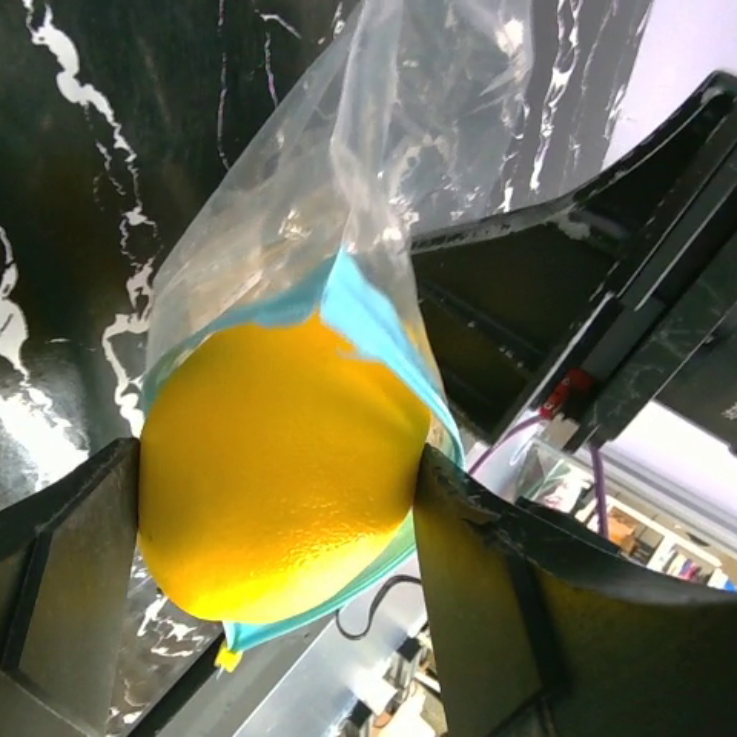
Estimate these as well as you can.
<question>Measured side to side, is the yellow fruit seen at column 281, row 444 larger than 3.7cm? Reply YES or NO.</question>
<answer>YES.</answer>
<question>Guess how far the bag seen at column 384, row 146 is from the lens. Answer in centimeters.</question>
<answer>About 22.2cm.</answer>
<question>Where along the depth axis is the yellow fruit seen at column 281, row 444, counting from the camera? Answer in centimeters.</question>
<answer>About 12.3cm.</answer>
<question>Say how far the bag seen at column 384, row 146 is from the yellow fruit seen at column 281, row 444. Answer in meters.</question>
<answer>About 0.145m.</answer>
